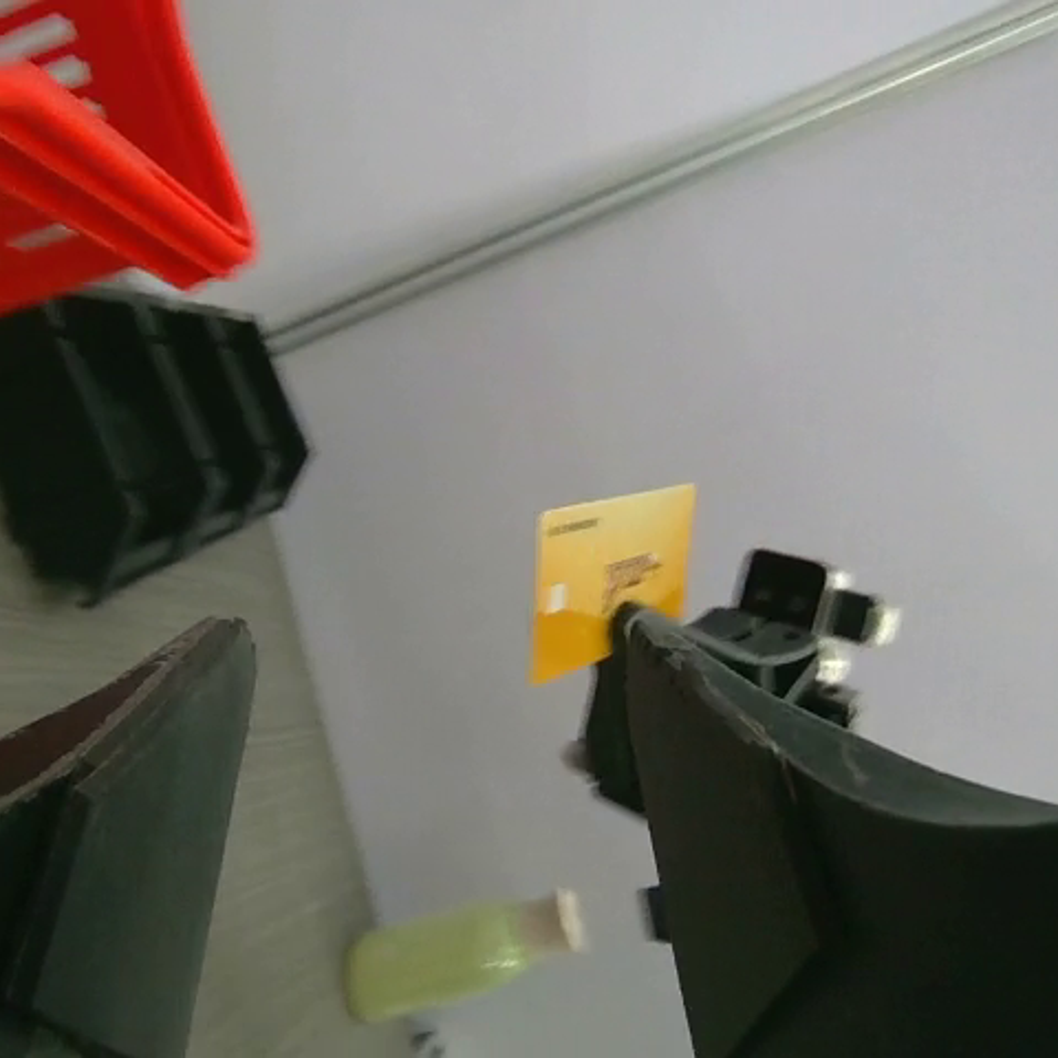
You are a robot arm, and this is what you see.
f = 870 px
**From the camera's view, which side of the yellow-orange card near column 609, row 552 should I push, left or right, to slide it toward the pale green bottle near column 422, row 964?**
Right.

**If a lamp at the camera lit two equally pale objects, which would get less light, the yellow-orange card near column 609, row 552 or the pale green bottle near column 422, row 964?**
The pale green bottle.

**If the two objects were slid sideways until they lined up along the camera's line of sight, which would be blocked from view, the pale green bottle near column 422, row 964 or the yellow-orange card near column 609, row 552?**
The pale green bottle.

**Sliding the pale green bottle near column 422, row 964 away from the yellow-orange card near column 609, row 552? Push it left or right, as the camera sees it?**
Left.

